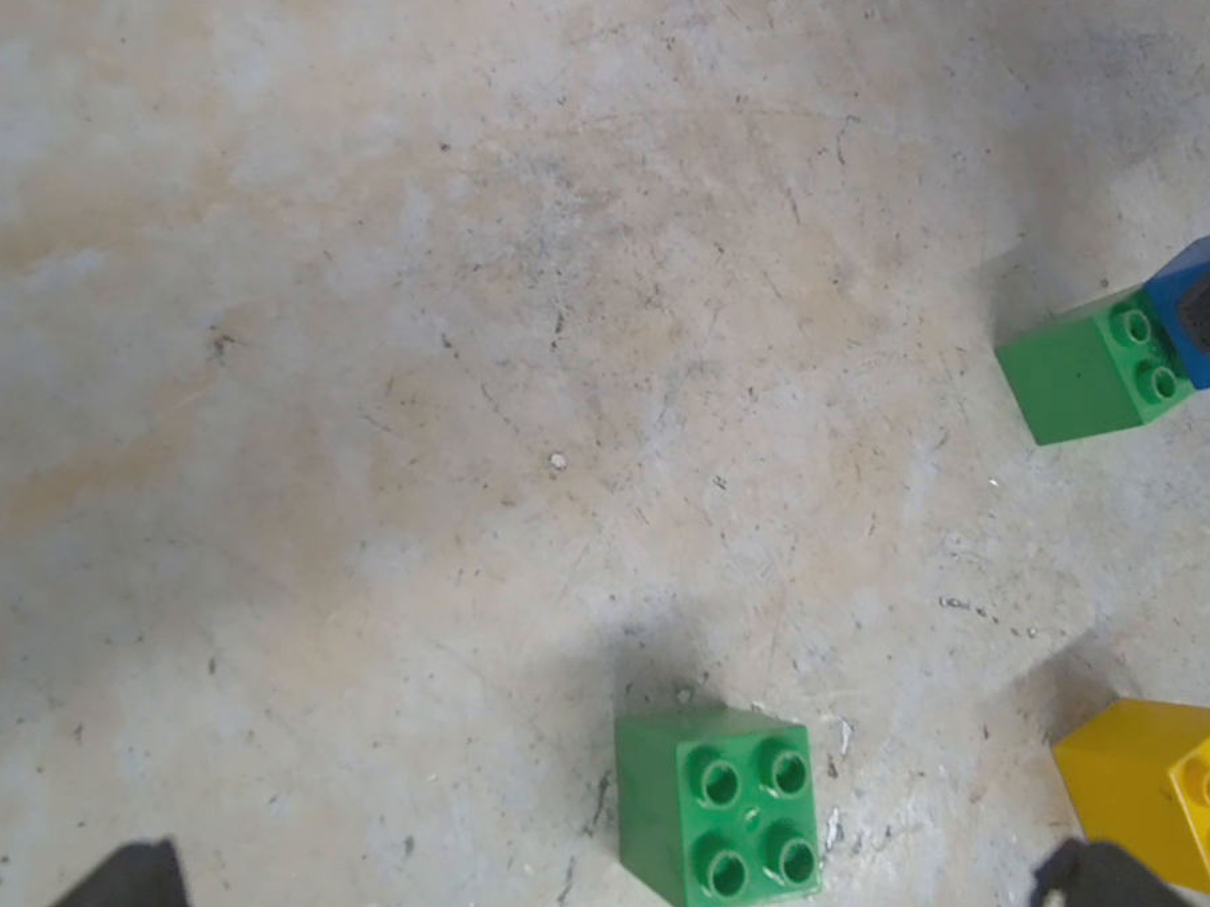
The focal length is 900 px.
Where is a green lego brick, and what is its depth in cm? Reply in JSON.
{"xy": [707, 768], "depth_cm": 18.1}
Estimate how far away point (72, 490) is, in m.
0.19
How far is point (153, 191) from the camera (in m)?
0.21
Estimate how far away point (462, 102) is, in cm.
23.8
